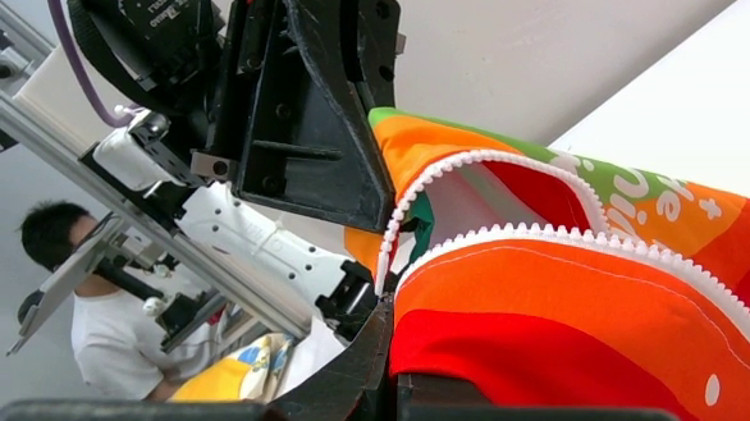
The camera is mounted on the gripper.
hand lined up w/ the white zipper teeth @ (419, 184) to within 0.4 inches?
no
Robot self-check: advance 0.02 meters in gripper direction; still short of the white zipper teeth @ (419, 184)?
yes
